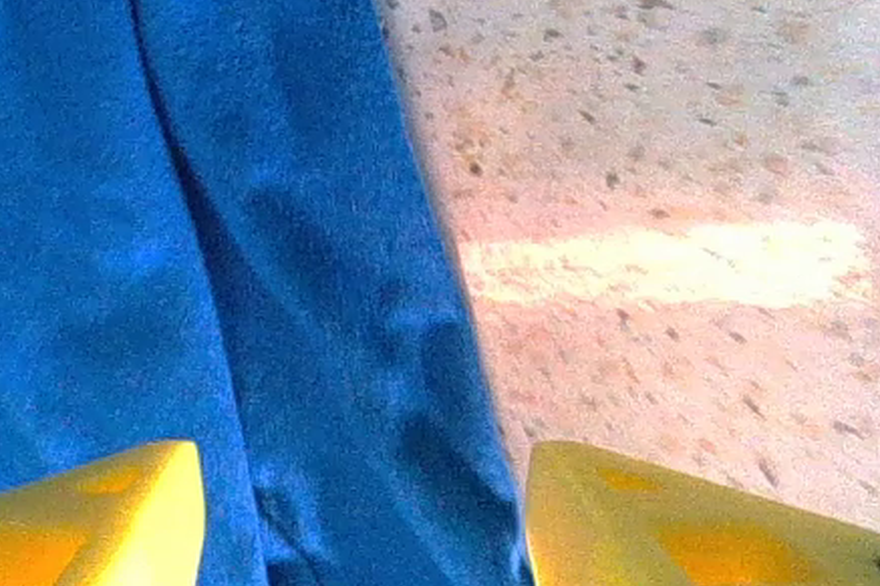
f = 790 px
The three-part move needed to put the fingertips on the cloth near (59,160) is 0.058 metres left, 0.009 metres up and 0.071 metres forward.
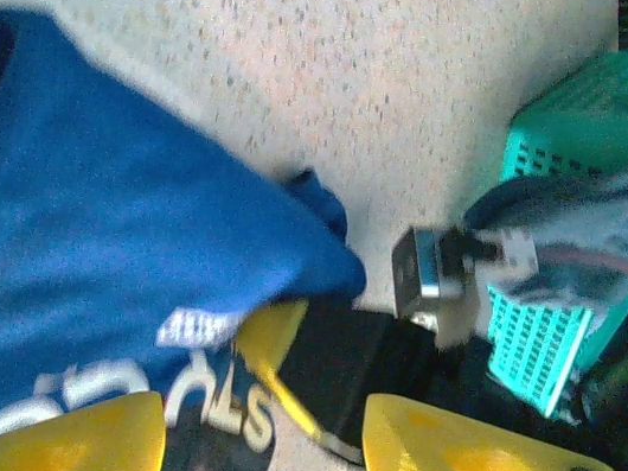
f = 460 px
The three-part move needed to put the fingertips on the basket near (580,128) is 0.223 metres right, 0.001 metres up and 0.263 metres forward.
